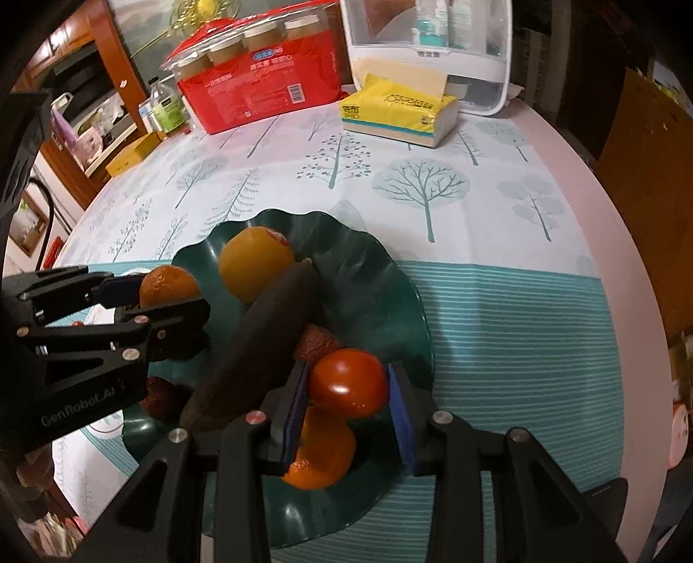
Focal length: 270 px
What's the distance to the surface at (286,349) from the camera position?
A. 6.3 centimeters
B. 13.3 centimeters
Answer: B.
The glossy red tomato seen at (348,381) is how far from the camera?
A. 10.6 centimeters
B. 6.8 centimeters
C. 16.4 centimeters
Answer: A.
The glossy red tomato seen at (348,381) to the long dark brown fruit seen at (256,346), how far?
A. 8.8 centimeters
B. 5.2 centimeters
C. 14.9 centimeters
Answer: B.
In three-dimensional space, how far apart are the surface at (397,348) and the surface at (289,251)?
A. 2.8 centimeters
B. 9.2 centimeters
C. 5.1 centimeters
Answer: B.
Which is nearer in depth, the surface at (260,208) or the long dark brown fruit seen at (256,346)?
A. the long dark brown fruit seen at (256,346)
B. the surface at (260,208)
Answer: A.
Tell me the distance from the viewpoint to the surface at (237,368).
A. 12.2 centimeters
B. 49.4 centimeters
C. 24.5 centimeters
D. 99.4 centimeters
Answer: A.
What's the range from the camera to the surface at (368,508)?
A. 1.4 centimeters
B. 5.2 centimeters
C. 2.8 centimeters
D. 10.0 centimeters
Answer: D.
